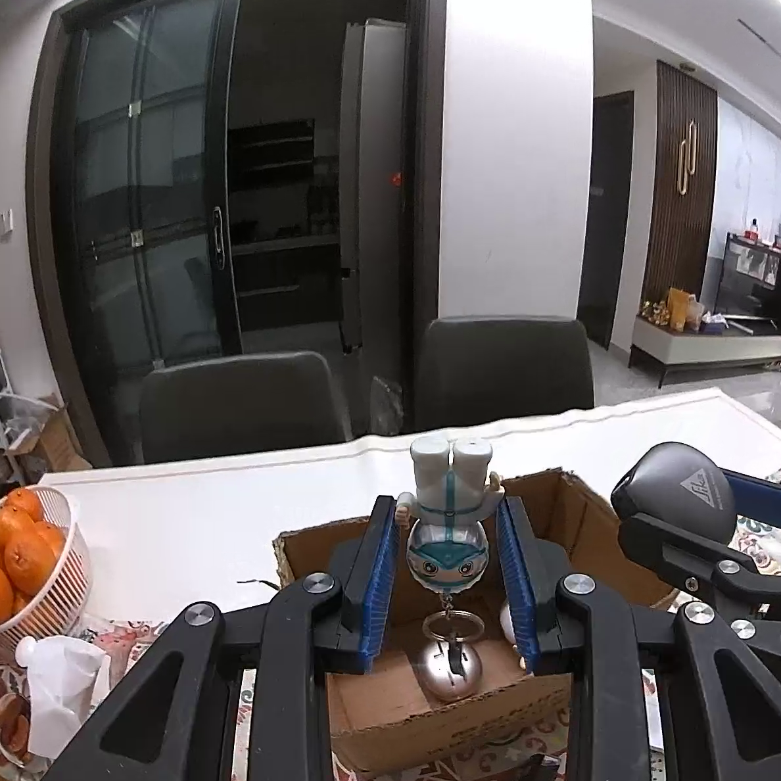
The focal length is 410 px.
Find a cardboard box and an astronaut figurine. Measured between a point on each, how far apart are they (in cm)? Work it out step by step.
Cardboard box: at (388, 726), depth ≈ 13.9 cm
Astronaut figurine: at (450, 504), depth ≈ 10.7 cm
Gap across the image ≈ 12.1 cm
Depth gap = 13.9 - 10.7 = 3.2 cm
Total distance = √(gap across the image² + depth gap²) = √(12.1² + 3.2²) = 12.5 cm
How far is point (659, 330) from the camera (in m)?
2.391
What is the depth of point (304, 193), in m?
2.760
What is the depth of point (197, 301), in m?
1.223
